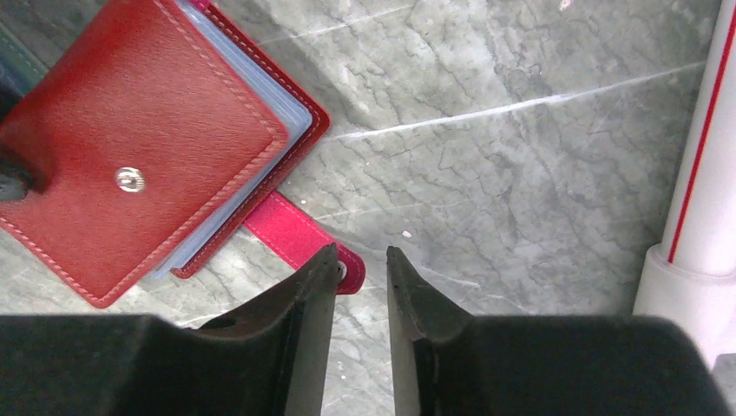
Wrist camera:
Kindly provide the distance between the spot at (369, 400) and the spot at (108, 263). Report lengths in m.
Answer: Estimated: 0.155 metres.
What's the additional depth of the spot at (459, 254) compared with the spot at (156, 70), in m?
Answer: 0.066 metres more distance.
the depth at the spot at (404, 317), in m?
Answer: 0.078 metres from the camera.
